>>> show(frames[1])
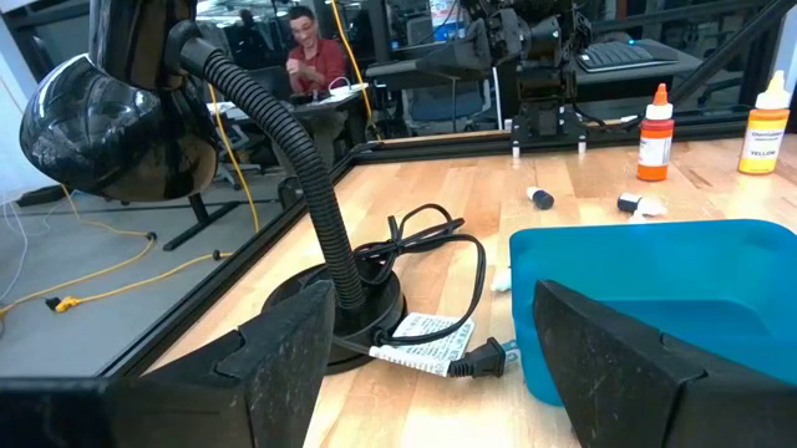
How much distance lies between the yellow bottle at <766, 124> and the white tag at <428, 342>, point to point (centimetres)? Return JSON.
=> {"estimate_cm": 49.3}
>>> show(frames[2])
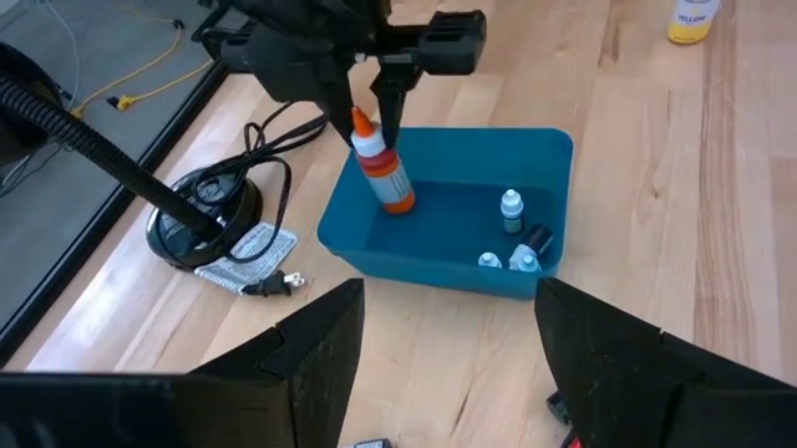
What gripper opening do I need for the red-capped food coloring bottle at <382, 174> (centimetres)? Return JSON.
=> {"estimate_cm": 3.4}
